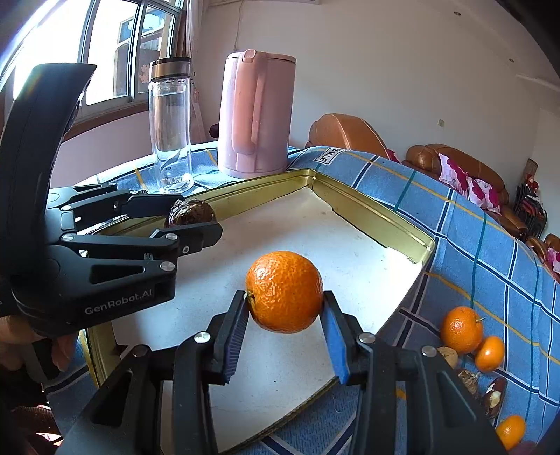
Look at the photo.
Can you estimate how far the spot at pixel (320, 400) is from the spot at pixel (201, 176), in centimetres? 37.1 cm.
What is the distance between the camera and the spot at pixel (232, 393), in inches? 4.1 in.
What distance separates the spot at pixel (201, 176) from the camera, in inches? 14.0 in.
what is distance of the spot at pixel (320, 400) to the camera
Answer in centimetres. 11.1 cm.
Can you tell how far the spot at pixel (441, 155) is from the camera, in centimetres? 178.0 cm.
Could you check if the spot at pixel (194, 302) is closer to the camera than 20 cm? Yep.
